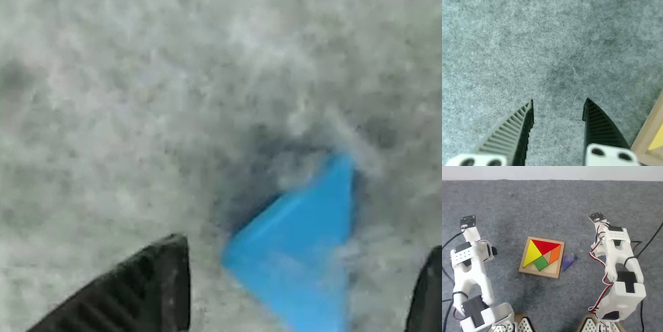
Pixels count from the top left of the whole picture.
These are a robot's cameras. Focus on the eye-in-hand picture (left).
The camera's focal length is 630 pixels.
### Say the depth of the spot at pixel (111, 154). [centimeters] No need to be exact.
12 cm from the camera.

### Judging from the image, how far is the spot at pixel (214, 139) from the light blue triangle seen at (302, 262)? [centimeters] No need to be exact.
My estimate is 3 cm.

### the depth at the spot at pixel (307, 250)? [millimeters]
About 123 mm.

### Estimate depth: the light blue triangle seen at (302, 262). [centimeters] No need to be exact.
Depth: 12 cm.

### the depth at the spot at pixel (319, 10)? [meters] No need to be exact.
About 0.11 m.

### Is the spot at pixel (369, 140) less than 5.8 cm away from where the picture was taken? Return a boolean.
False

